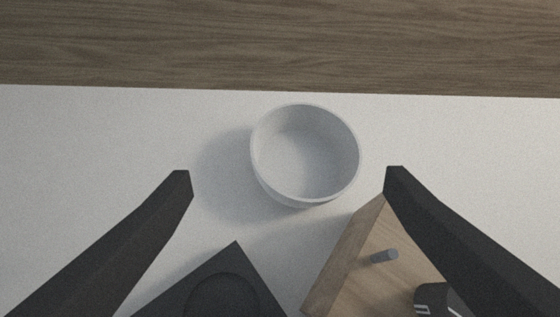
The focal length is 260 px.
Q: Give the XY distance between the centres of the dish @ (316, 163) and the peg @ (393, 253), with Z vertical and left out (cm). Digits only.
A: 8.1
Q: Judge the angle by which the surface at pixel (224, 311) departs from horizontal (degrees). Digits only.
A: 0
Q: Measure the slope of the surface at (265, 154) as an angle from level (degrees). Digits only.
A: 0
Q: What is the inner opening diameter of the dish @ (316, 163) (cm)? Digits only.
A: 7.7
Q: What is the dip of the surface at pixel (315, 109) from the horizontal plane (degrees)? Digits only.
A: 85
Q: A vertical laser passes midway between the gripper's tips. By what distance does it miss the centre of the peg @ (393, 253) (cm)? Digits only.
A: 5.4
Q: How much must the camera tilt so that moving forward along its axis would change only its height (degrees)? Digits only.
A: 28
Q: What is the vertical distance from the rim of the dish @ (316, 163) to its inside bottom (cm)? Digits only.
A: 2.9
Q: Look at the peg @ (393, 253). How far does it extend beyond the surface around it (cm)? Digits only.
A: 1.8
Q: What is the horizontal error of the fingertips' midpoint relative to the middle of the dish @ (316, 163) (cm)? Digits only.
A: 5.7
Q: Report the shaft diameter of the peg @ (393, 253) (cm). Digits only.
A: 0.5
